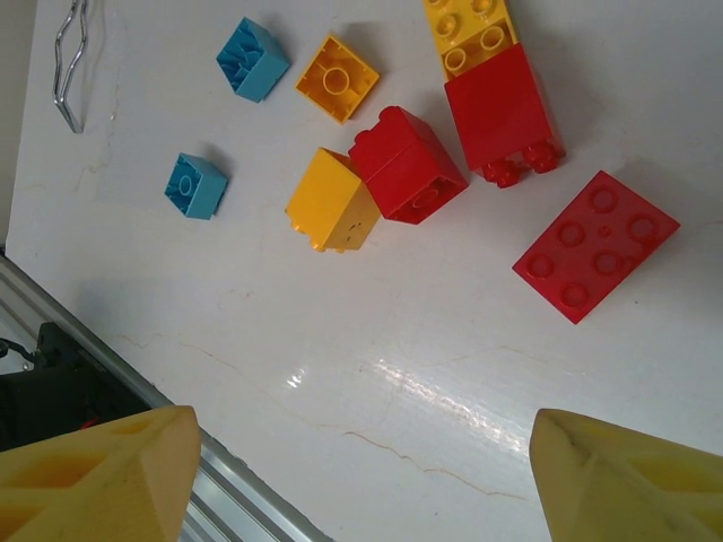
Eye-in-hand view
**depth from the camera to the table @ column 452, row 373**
About 20.9 cm from the camera.

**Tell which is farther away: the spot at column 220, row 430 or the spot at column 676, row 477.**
The spot at column 220, row 430 is deeper.

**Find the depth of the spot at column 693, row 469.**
The camera is 6.9 cm from the spot at column 693, row 469.

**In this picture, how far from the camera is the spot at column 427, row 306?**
The spot at column 427, row 306 sits about 21.6 cm away.

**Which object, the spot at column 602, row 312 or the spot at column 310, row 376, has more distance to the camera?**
The spot at column 310, row 376 lies farther out.

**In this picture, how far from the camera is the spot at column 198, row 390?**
Depth: 31.8 cm.

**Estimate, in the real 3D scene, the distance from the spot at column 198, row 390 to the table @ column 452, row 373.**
Roughly 19.7 cm.

